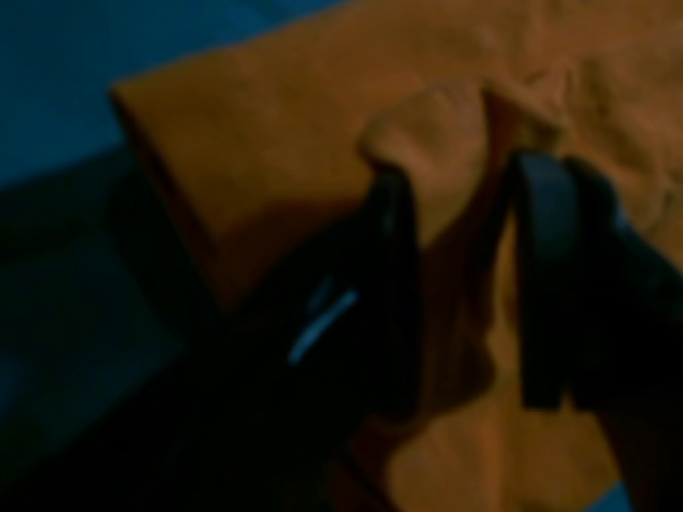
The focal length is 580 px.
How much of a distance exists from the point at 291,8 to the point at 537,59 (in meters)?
0.063

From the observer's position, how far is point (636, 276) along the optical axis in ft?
0.241

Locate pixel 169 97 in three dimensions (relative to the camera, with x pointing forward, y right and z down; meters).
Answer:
(0.129, -0.033, -0.032)

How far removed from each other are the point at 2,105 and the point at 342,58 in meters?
0.069

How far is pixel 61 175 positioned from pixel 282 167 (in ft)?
0.154

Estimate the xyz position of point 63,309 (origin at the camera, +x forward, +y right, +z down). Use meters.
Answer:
(0.142, -0.057, 0.011)

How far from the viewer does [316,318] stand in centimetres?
7.9

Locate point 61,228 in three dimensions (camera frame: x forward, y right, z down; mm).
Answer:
(142, -57, -6)

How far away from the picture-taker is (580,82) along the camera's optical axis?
143 millimetres

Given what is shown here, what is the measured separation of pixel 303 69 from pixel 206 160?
0.029 meters

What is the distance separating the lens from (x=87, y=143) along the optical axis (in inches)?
5.61

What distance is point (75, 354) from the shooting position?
0.469 feet

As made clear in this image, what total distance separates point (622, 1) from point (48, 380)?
171 millimetres

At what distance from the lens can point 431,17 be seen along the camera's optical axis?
143mm

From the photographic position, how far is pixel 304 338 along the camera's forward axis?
76 mm

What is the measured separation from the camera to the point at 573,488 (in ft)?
0.482

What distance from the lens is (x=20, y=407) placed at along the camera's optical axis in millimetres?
142

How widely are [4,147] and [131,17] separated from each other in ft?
0.123
